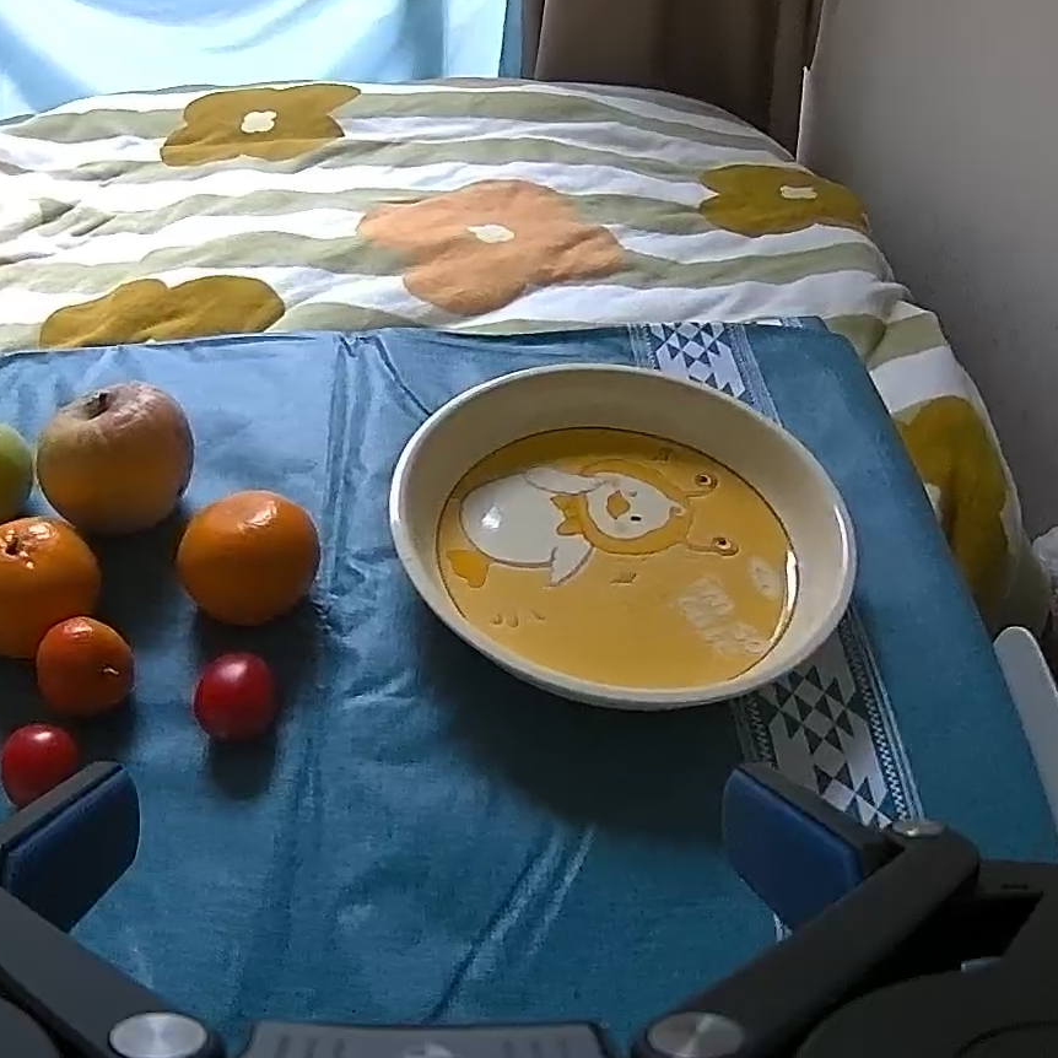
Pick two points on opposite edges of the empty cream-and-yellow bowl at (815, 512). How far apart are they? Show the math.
True size ≈ 20.1 cm
Edge pixels: (391, 480), (851, 595)
Size in pixels = √((851 - 391)² + (595 - 480)²) = 474 px
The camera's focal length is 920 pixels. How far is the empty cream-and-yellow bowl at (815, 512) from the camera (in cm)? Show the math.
Depth = focal length × true size / size in pixels = 920 × 20.1 / 474 = 39.0 cm
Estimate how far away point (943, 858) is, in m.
0.078
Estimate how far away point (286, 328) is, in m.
0.875
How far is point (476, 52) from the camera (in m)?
1.577
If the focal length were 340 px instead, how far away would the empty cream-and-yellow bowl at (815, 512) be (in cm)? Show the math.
Depth = focal length × true size / size in pixels = 340 × 20.1 / 474 = 14.4 cm
